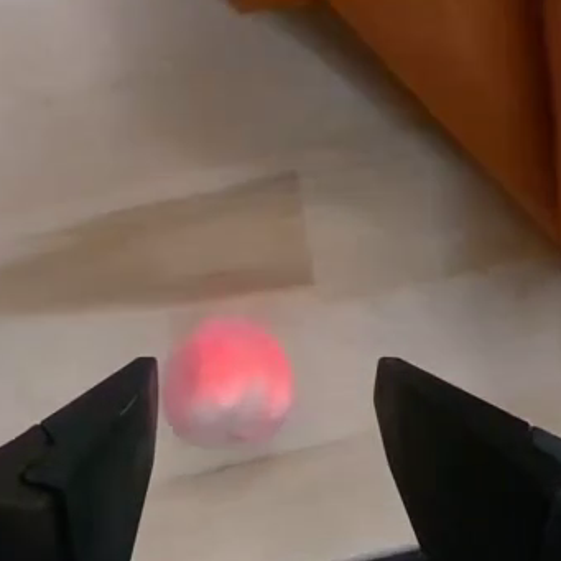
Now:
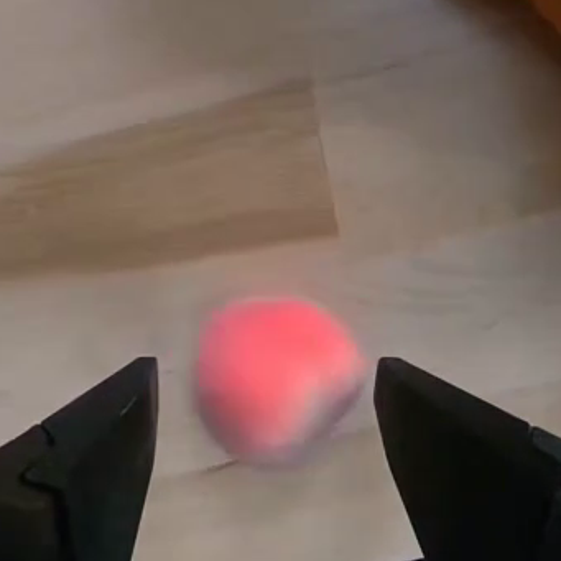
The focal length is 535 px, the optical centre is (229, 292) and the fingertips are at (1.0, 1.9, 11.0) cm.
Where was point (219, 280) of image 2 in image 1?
[220, 316]
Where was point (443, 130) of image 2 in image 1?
[392, 213]
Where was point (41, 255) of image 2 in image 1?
[85, 293]
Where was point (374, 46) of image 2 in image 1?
[344, 152]
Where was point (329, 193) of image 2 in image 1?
[308, 254]
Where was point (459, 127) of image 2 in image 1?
[404, 211]
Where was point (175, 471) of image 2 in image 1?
[171, 471]
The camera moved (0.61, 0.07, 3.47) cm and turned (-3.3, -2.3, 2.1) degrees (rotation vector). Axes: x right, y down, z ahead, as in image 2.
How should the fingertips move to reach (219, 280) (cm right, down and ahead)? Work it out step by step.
In image 1: (220, 316)
Lens distortion: small
Without the rotation = (220, 316) rotated by (3.3, 2.3, -2.1) degrees = (242, 285)
Parallax in x = 242 − 219 = 23 px
Pixels from centre = 242 − 229 = 13 px
Depth = (focal length × move right − pixels from centre × move ahead) ÷ parallax = (535 × 0.61 − 13 × 3.47) ÷ 23 = (326.35 − 45.11) ÷ 23 = 281.24 ÷ 23 = 12.2 cm
Right of the camera = (x − centre x) × depth ÷ focal length = (219 − 229) × 12.2 ÷ 535 = -0.2 cm
Down from the camera = (y − centre y) × depth ÷ focal length = (280 − 292) × 12.2 ÷ 535 = -0.3 cm
From the fingertips = (right, down, depth) − fingertips = (-0.2, -0.3, 12.2) − (1.0, 1.9, 11.0) = (-1.2, -2.2, 1.2) cm
Would the fingertips close on that exact spot? no
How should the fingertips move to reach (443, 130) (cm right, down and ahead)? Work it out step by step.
In image 1: (392, 213)
Lens distortion: small
Without the rotation = (392, 213) rotated by (3.3, 2.3, -2.1) degrees = (414, 173)
Parallax in y = 173 − 130 = 43 px
Pixels from centre = 173 − 292 = -119 px
Depth = (focal length × move down − pixels from centre × move ahead) ÷ parallax = (535 × 0.07 − (-119) × 3.47) ÷ 43 = (37.45 − (-412.93)) ÷ 43 = 450.38 ÷ 43 = 10.5 cm
Right of the camera = (x − centre x) × depth ÷ focal length = (443 − 229) × 10.5 ÷ 535 = 4.2 cm
Down from the camera = (y − centre y) × depth ÷ focal length = (130 − 292) × 10.5 ÷ 535 = -3.2 cm
From the fingertips = (right, down, depth) − fingertips = (4.2, -3.2, 10.5) − (1.0, 1.9, 11.0) = (3.2, -5.1, -0.5) cm
Would the fingertips close on that exact spot? no
